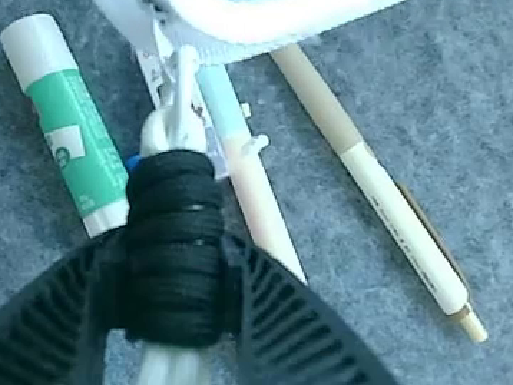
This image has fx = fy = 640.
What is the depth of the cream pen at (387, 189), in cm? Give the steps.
True size ~ 1.2 cm
Edges: (369, 202), (398, 183)
Size in pixels = sqrt((398 - 369)**2 + (202 - 183)**2) = 35 px
Depth = focal length * true size / size in pixels = 640 * 1.2 / 35 = 21.9 cm
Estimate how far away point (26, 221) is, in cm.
21.4
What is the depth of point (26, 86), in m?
0.208
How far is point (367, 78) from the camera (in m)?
0.233
